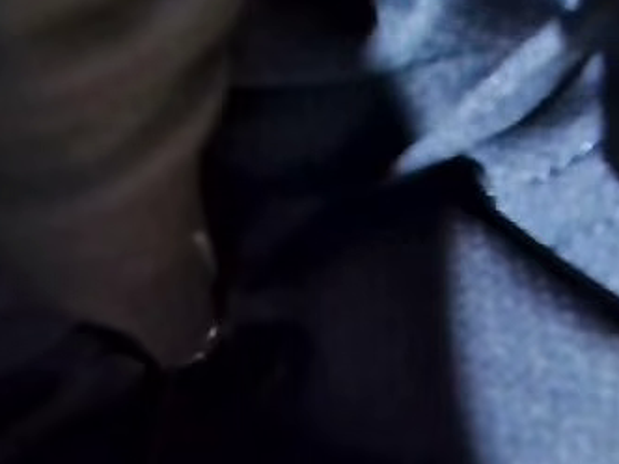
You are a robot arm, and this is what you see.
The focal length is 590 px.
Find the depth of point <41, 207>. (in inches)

3

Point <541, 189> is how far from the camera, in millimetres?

68

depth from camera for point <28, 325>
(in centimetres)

8

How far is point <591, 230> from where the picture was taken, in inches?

3

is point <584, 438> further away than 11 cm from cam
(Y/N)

N

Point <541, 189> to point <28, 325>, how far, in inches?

3

